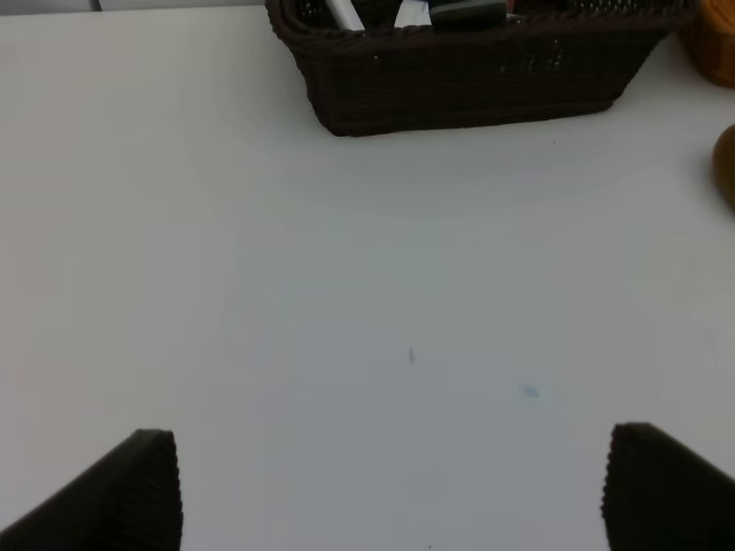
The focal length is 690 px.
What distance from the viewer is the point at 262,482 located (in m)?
0.313

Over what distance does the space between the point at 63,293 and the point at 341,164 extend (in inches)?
7.10

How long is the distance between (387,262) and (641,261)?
0.142 meters

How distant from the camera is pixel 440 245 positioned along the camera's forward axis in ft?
1.320

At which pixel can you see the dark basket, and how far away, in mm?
(459, 80), 415 mm

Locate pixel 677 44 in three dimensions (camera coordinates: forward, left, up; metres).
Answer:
(0.518, -0.223, 0.174)

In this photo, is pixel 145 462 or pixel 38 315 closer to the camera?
pixel 145 462

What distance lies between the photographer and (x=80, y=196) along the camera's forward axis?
1.397 feet

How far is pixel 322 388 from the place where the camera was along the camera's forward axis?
34.3 cm

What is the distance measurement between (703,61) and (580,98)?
0.352ft

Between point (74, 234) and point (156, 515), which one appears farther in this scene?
point (74, 234)

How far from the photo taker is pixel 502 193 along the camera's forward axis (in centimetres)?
42.8

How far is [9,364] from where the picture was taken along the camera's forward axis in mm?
351

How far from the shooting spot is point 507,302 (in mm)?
376

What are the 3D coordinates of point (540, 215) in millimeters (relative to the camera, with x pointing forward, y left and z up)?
(416, -99, 38)

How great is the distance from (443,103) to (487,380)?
184 millimetres

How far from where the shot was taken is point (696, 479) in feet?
0.319
